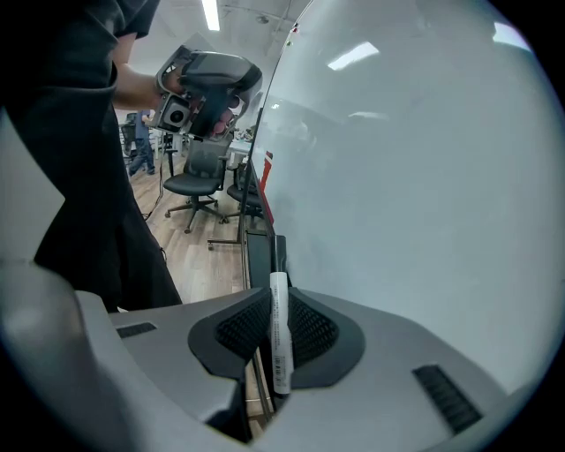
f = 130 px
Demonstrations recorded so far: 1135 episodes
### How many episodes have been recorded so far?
1135 episodes

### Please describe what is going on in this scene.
A gripper in the foreground is holding a slim white and black object upright next to a large glossy white board. A person in dark clothing stands to the left, holding another device with a camera on it. Office chairs and a wood-look floor are visible behind them.

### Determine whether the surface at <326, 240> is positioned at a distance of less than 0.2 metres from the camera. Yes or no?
yes

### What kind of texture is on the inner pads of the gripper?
The black pads have a fine, raised grid-like texture.

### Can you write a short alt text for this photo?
A robotic gripper holds a marker beside a large whiteboard in an office.

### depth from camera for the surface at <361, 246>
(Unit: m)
about 0.091 metres

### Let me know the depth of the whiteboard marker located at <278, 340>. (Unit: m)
about 0.091 metres

